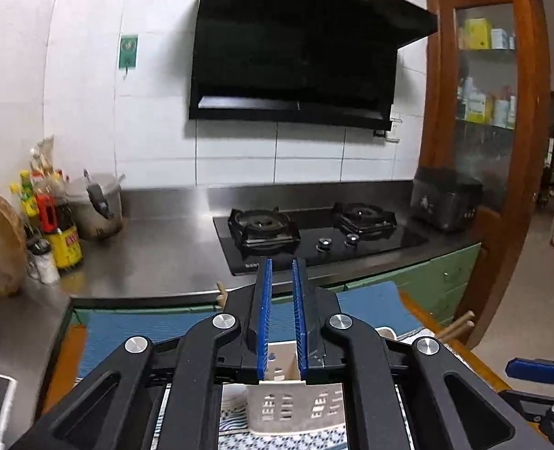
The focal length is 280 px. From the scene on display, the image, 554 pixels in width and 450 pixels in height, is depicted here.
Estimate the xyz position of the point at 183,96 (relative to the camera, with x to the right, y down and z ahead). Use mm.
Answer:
(-358, -476, 949)

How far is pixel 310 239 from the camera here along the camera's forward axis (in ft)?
3.237

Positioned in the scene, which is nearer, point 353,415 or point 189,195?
point 353,415

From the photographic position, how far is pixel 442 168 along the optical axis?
49.53 inches

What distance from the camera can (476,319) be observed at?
1.154 m

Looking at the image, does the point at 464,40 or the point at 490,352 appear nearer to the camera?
the point at 464,40

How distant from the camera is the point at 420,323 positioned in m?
0.539

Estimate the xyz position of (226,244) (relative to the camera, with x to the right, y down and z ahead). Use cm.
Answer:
(-16.4, 6.6, 92.0)

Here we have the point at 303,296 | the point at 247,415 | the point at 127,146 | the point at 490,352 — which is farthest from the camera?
the point at 490,352

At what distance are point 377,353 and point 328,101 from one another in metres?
1.163

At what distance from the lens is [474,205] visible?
1022 millimetres

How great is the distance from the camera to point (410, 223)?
114.7 centimetres

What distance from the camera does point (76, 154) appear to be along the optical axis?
0.883 metres

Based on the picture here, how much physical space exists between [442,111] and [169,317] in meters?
1.530

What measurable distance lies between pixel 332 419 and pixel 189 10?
4.099ft

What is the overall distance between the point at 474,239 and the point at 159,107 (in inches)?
56.01

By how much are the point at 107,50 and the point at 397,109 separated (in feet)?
4.433

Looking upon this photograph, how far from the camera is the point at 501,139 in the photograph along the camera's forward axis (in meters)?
0.967

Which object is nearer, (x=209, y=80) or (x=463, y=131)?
(x=209, y=80)

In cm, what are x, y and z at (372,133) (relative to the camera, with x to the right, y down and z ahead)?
(46.4, -43.7, 126.9)

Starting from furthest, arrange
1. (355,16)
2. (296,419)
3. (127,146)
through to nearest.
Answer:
1. (127,146)
2. (355,16)
3. (296,419)

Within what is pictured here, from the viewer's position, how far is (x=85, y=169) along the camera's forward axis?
858mm

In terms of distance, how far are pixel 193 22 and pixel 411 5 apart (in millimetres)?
834
